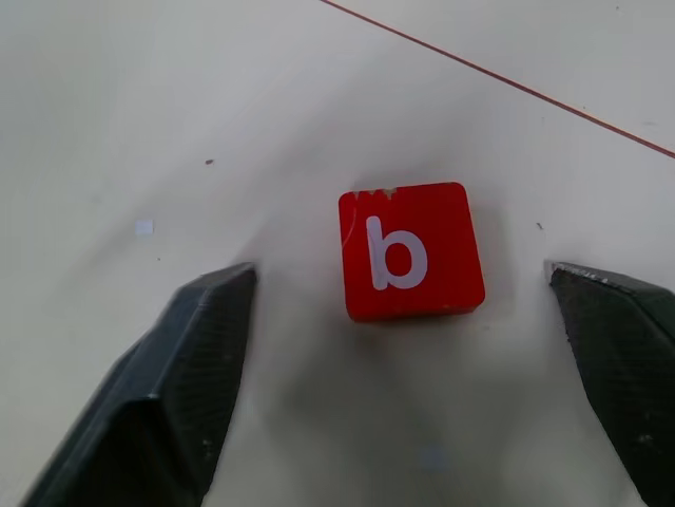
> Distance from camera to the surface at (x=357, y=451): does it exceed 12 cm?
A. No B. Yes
A
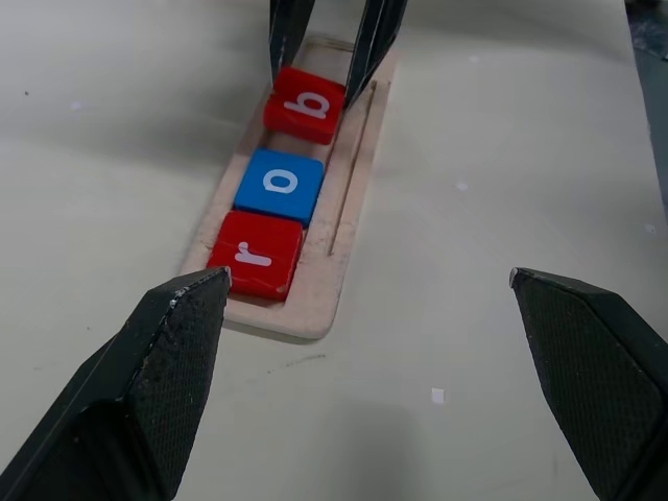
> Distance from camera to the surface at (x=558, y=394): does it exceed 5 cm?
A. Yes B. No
A
